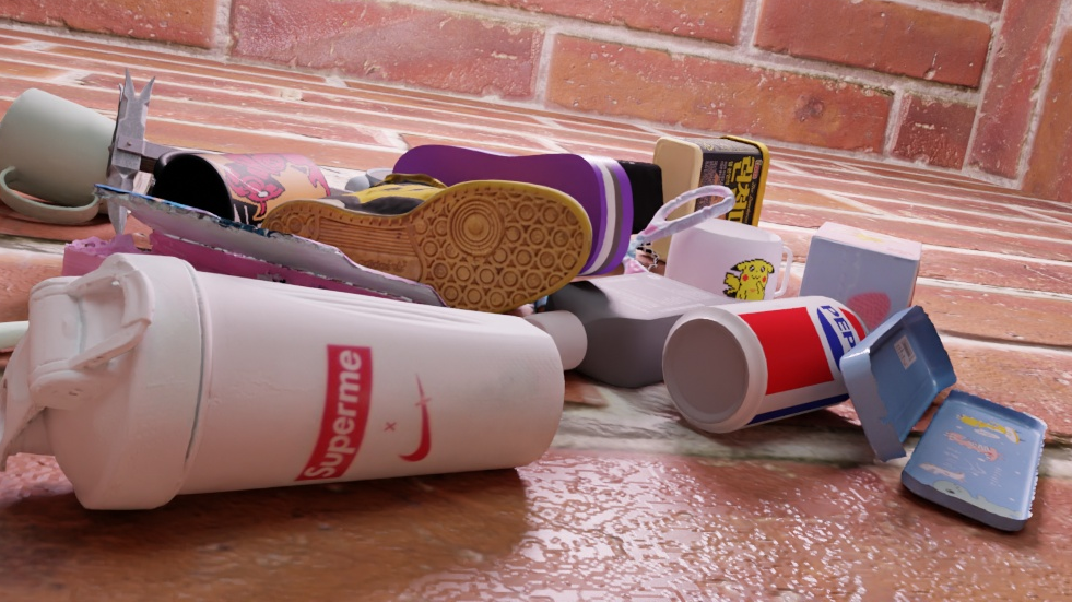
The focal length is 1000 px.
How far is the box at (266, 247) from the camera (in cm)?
60.7
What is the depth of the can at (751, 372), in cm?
59.7
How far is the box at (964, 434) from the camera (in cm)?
59.7
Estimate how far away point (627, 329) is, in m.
0.624
